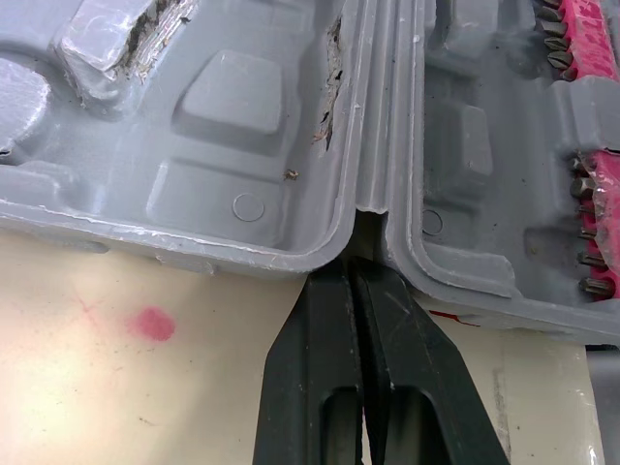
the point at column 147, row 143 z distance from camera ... 10.3 centimeters
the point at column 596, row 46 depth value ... 13.0 centimeters
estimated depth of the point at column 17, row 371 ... 8.6 centimeters
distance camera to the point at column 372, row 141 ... 8.8 centimeters
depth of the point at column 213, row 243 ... 8.1 centimeters
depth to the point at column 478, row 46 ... 12.8 centimeters
